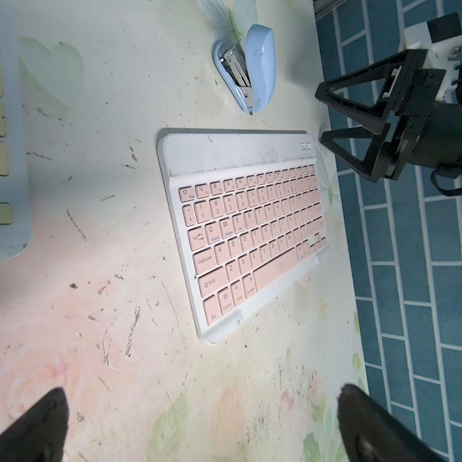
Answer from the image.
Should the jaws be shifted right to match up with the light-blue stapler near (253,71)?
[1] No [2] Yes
2
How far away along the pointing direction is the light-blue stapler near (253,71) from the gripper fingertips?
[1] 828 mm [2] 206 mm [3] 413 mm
2
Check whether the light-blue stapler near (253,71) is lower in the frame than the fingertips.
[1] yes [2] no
2
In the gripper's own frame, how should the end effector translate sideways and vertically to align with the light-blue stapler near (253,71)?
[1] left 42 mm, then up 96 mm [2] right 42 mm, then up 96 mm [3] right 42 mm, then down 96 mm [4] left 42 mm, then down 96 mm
2
